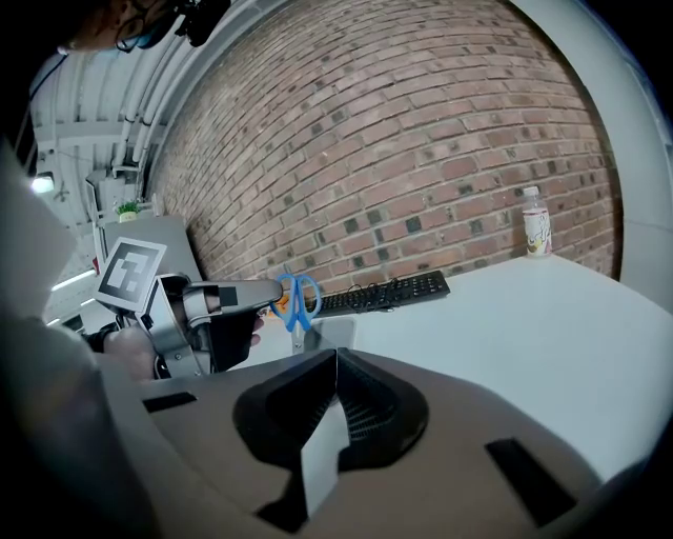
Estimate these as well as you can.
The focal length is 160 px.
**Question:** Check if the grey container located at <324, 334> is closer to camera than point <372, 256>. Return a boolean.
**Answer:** True

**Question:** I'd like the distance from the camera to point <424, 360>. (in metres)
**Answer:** About 0.197 metres.

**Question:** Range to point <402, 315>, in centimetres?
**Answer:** About 33.0 centimetres.

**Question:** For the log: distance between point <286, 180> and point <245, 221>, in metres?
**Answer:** About 0.275 metres.

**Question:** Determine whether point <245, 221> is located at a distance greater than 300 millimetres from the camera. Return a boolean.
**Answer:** True

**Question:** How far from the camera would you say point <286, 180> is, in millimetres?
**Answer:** About 507 millimetres.

